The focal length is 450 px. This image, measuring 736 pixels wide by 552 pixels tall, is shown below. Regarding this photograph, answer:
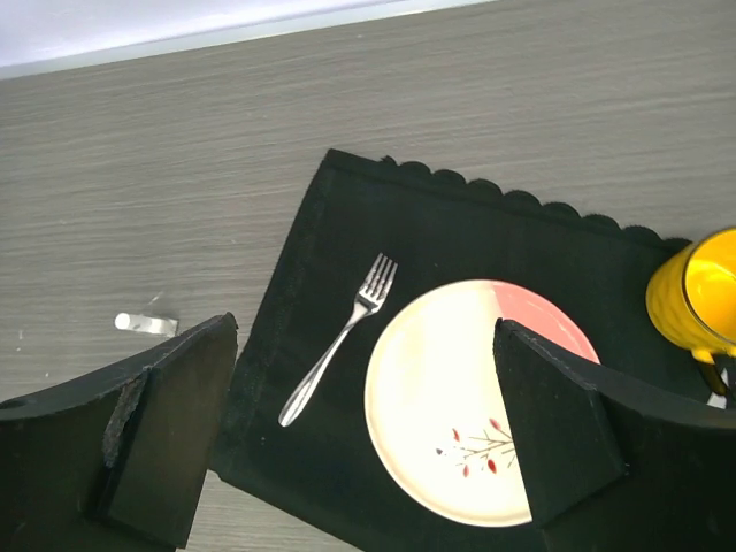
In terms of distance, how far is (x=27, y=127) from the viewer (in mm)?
611

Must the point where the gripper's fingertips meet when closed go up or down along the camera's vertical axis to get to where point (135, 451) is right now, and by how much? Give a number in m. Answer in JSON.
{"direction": "down", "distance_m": 0.017}

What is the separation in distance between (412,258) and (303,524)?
0.275 metres

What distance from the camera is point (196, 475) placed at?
121 millimetres

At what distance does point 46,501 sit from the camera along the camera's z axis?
0.065m

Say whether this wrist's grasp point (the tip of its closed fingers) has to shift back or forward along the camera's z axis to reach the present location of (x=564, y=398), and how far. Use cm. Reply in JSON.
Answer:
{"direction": "back", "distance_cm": 5.3}

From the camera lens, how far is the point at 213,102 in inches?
21.76

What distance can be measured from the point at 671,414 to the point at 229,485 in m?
0.458

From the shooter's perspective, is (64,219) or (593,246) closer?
(593,246)

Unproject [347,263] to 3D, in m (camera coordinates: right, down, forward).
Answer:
(-0.022, -0.012, 0.461)

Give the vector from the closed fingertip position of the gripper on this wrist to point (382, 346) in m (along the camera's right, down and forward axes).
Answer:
(0.015, 0.049, 0.276)

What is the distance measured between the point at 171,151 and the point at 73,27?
0.788ft

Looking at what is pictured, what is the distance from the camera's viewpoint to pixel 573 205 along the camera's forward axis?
16.99 inches

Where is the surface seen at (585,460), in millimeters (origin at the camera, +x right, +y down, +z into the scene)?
(42, 36, 87)

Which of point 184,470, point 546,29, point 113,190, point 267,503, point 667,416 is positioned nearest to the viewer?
point 667,416

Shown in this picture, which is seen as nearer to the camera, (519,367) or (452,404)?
(519,367)

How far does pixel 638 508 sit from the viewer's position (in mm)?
71

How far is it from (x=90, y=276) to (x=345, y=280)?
0.319 meters

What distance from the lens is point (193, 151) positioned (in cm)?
54.2

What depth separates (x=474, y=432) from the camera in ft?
1.300

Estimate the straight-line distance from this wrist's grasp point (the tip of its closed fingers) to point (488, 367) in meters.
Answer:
0.286

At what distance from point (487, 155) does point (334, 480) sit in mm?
351

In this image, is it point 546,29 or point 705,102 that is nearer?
point 705,102

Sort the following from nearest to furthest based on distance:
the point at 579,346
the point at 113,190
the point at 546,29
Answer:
the point at 579,346 → the point at 546,29 → the point at 113,190

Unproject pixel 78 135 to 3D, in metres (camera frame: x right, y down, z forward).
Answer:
(-0.384, -0.185, 0.588)

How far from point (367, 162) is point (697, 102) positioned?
1.066ft

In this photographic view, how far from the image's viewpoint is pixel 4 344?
1.771 ft
